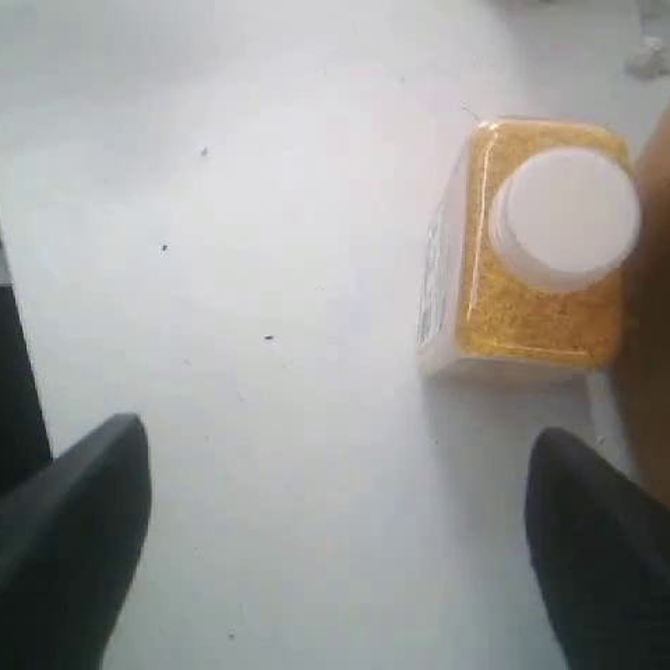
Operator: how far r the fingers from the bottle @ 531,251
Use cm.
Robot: 11.4
